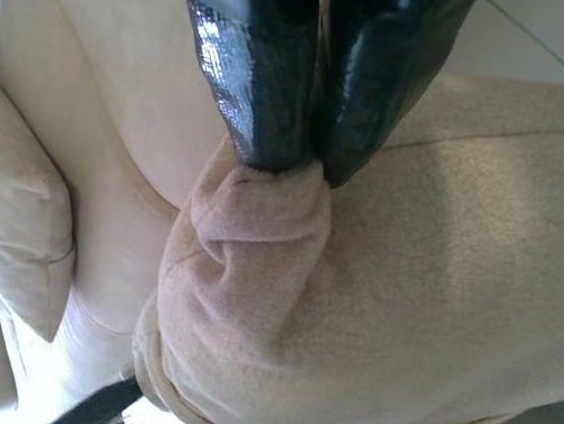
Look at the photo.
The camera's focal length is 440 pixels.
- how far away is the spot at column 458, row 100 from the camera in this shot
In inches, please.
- The camera is 4.5 in from the spot at column 458, row 100.
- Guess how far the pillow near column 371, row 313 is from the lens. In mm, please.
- 101 mm, roughly.
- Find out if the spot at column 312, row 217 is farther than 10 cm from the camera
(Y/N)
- N
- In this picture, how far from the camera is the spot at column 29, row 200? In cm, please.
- Its depth is about 56.1 cm.
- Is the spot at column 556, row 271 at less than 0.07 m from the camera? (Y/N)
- N
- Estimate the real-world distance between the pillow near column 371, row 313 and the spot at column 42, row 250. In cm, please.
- ~64.4 cm
